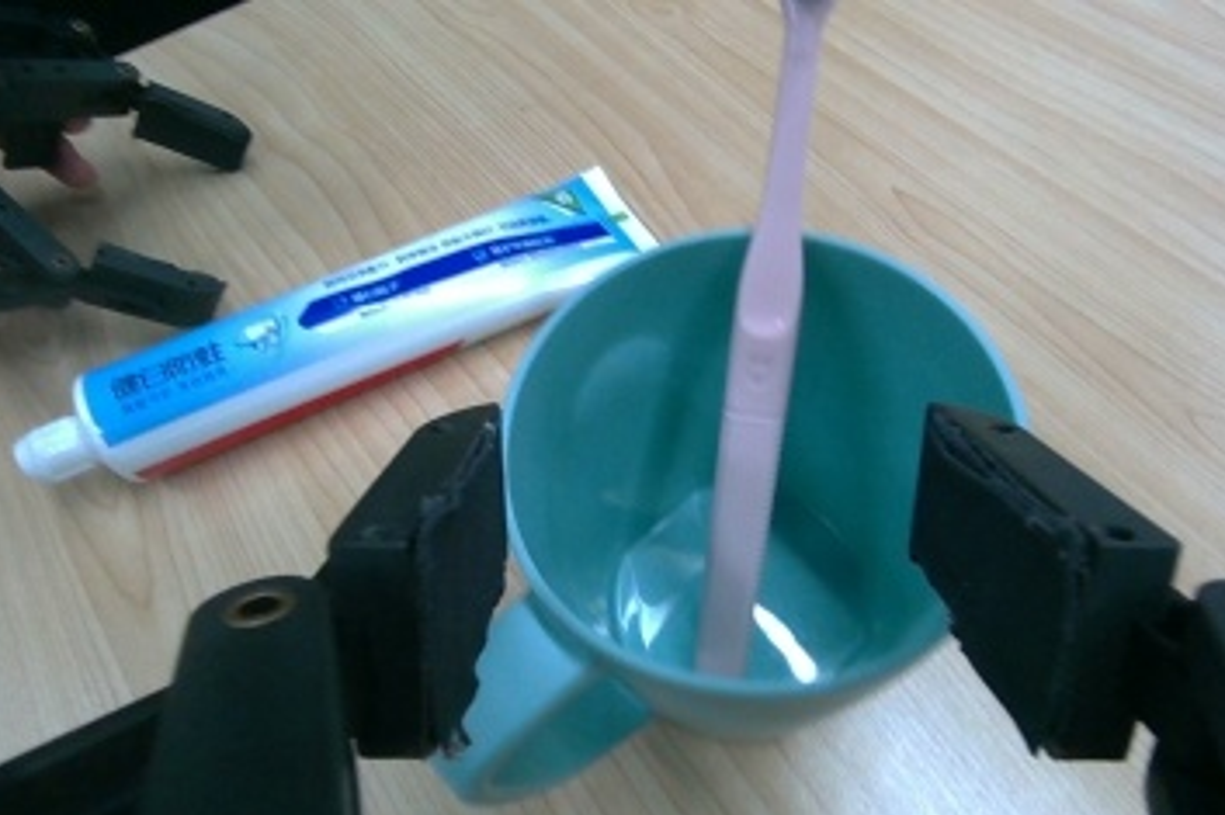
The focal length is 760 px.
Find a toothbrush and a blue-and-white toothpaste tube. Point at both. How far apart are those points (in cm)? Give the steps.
Toothbrush: pixel (768, 296), depth ≈ 14.2 cm
Blue-and-white toothpaste tube: pixel (251, 372), depth ≈ 23.1 cm
Difference across the image ≈ 14.5 cm
Depth difference = 23.1 - 14.2 = 8.9 cm
Distance = √(difference across the image² + depth difference²) = √(14.5² + 8.9²) = 17.0 cm
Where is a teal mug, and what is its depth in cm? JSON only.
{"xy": [609, 428], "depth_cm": 17.2}
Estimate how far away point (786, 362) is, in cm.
14.7
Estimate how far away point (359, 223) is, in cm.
30.2
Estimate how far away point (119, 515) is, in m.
0.242
